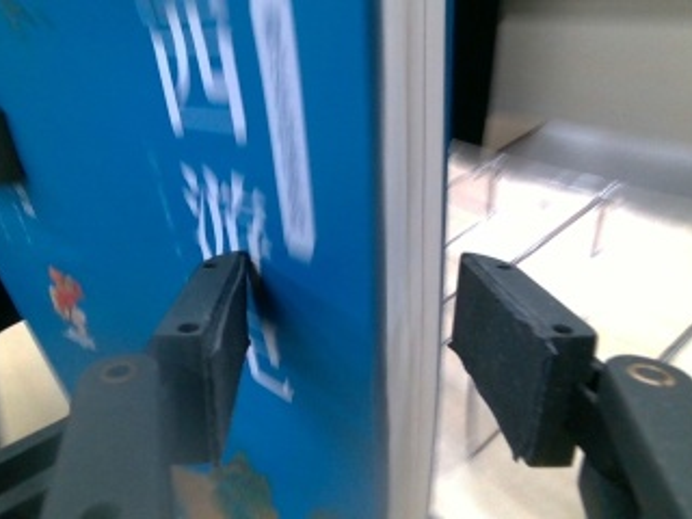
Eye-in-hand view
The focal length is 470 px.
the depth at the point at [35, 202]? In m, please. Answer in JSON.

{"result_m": 0.161}

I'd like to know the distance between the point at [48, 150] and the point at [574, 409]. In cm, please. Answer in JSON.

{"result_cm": 15.2}

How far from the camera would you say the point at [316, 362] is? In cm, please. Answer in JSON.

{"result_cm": 11.7}

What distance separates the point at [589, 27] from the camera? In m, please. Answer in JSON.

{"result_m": 1.442}

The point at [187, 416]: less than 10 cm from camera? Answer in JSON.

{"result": true}

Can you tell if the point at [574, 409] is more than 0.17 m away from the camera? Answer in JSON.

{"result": false}

